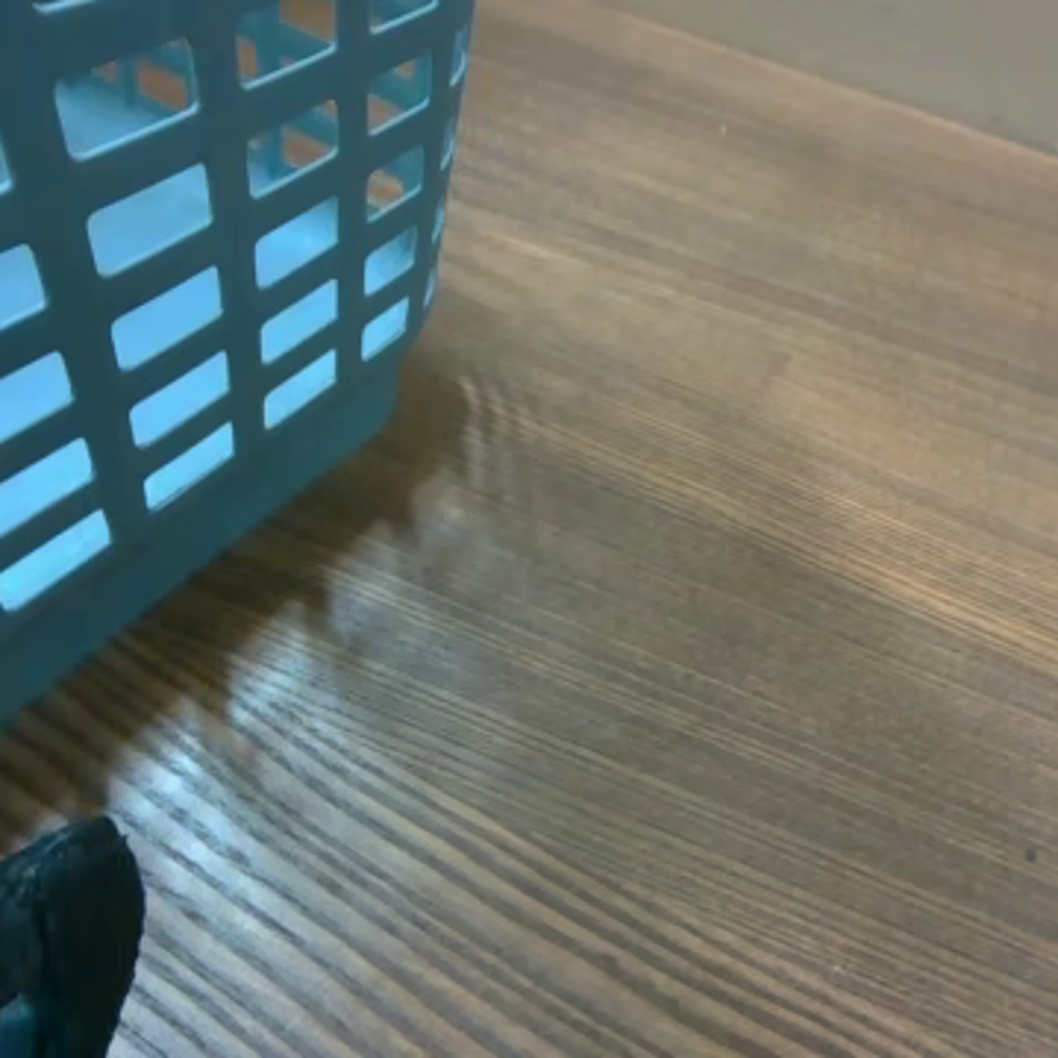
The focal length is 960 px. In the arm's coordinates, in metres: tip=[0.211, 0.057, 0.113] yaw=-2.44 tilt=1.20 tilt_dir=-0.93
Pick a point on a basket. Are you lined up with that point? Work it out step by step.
Basket: pixel (66, 216)
Spot straight below the gripper: below the picture
Offset right in the picture ≈ -0.092 m
Offset up in the picture ≈ 0.102 m
Picture right, in the arm's axes = (cos(yaw), sin(yaw)) = (cos(-2.44), sin(-2.44)) = (-0.764, -0.645)
Picture up, in the arm's axes = (-sin(yaw), cos(yaw)) = (0.645, -0.764)
Move = offset right * picture right + offset up * picture up = -0.092 * (-0.764, -0.645) + 0.102 * (0.645, -0.764) = (0.136, -0.019) m
Target = tip + move = (0.211, 0.057) + (0.136, -0.019) = (0.347, 0.038) m
Distance to move = sqrt(0.136^2 + (-0.019)^2) = 0.137 m
Lined up (within 0.02 m)? 0.137 >= 0.02, so no
